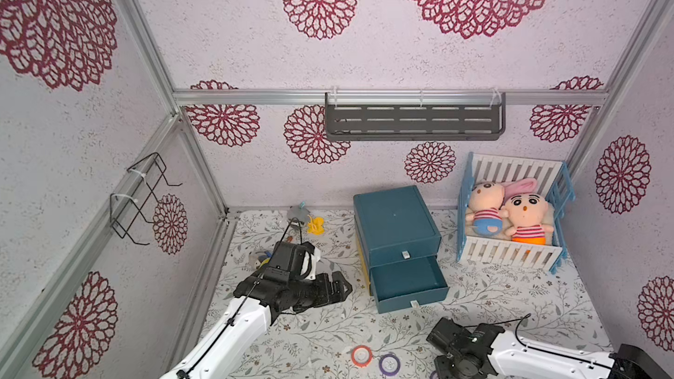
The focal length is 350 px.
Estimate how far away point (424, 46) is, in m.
0.867
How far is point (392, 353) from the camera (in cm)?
90.5
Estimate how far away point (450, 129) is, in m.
0.965
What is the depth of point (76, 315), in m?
0.662
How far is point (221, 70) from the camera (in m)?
0.911
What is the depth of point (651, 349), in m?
0.839
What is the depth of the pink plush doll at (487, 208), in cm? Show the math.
Actual size ~ 17.6 cm
Edges: (487, 181), (487, 236)
Size in pixels = 236 - 181 = 55 px
Depth = focal length * actual size / size in pixels = 350 * 17.6 / 55 = 112.0 cm
